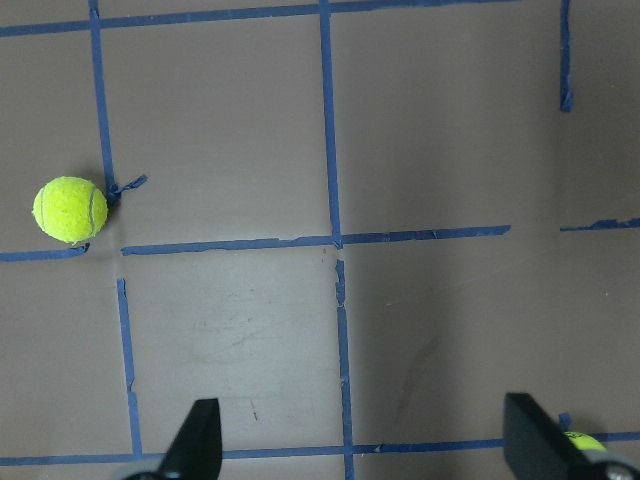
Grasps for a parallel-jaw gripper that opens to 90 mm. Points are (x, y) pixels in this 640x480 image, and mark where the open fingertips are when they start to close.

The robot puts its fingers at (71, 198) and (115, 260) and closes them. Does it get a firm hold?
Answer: No

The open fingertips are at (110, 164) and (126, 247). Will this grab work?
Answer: No

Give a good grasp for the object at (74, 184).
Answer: [[68, 167], [79, 250]]

